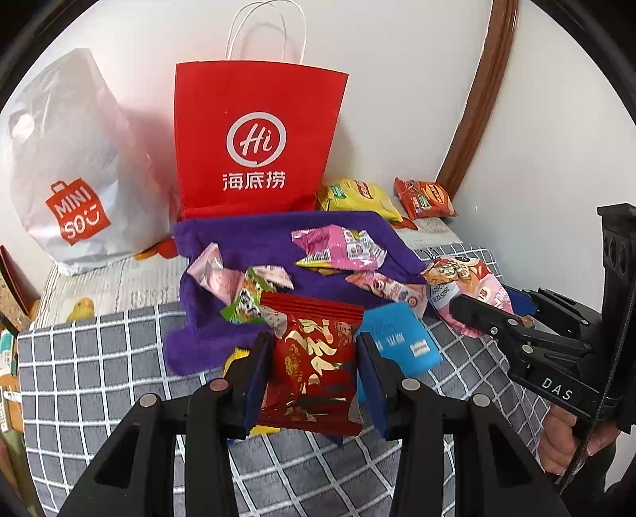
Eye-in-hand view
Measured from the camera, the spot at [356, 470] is 0.184 metres away.
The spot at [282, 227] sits 0.388 metres from the camera.
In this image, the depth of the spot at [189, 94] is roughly 0.207 metres.
